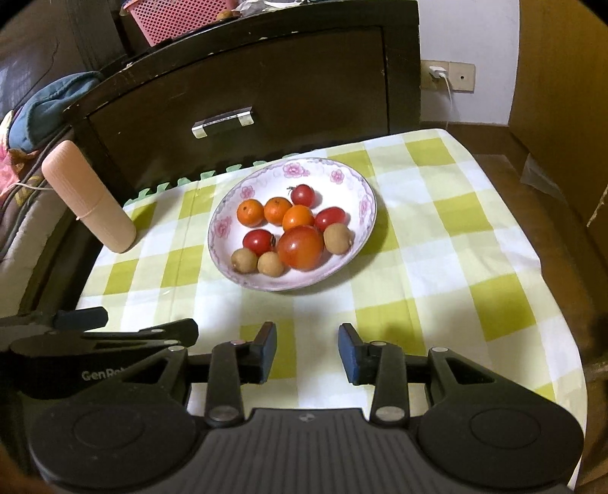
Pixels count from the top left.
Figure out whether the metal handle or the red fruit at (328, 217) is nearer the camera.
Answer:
the red fruit
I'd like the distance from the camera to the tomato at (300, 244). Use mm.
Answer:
approximately 250 millimetres
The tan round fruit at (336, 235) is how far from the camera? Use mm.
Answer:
approximately 255 millimetres
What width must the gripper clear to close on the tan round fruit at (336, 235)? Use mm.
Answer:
approximately 26 millimetres
